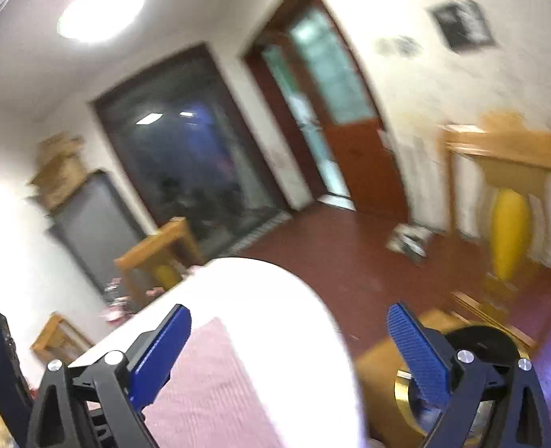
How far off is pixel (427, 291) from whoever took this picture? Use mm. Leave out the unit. 1158
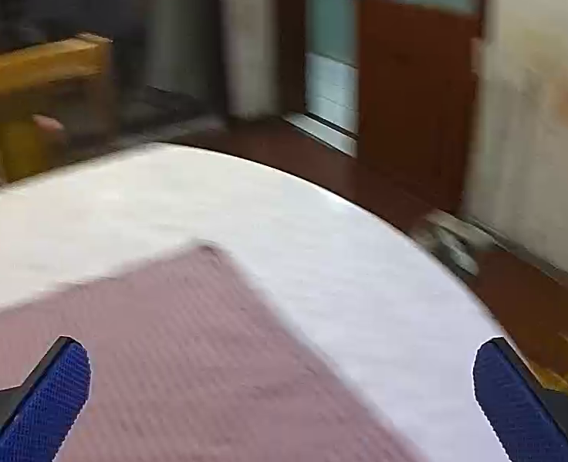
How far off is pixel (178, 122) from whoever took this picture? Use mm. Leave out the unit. 2977
